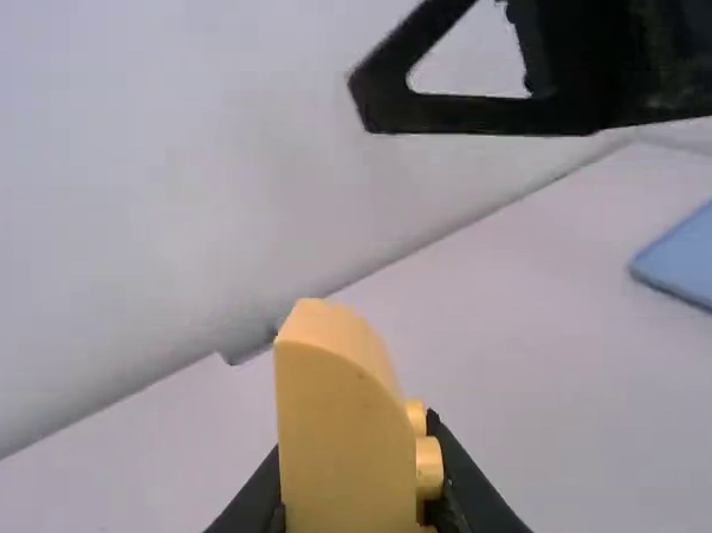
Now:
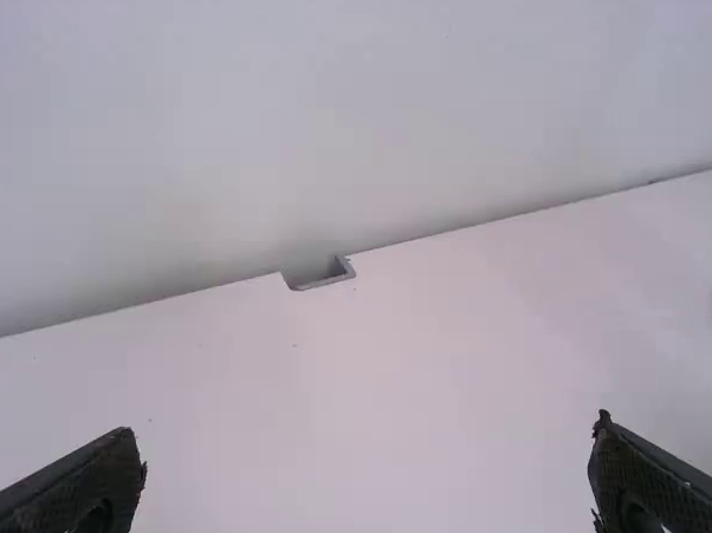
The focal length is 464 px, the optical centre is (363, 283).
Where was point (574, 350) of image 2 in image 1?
[504, 354]
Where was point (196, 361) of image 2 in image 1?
[145, 457]
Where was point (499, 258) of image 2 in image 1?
[424, 285]
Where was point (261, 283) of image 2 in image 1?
[201, 366]
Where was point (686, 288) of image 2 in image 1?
[600, 270]
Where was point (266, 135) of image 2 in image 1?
[169, 231]
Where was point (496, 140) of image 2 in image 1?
[392, 181]
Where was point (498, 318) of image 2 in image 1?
[429, 342]
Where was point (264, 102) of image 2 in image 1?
[158, 203]
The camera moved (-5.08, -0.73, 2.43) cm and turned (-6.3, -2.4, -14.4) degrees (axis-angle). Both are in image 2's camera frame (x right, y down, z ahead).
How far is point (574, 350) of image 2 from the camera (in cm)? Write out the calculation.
In image 1: (504, 354)
Lens distortion: small
With the camera's turn undone = (504, 354) rotated by (6.3, 2.4, 14.4) degrees = (507, 339)
Parallax in x = 507 - 574 = -67 px
Pixels from centre = 507 - 363 = 144 px
Depth = (focal length * move right - pixels from centre * move ahead) / parallax = (464 * (-5.08) - 144 * 2.43) / (-67) = (-2357.12 - 349.92) / (-67) = -2707.04 / (-67) = 40.4 cm
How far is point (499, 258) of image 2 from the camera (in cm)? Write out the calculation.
In image 1: (424, 285)
Lens distortion: small
With the camera's turn undone = (424, 285) rotated by (6.3, 2.4, 14.4) degrees = (448, 252)
Parallax in x = 448 - 499 = -51 px
Pixels from centre = 448 - 363 = 85 px
Depth = (focal length * move right - pixels from centre * move ahead) / parallax = (464 * (-5.08) - 85 * 2.43) / (-51) = (-2357.12 - 206.55) / (-51) = -2563.67 / (-51) = 50.3 cm
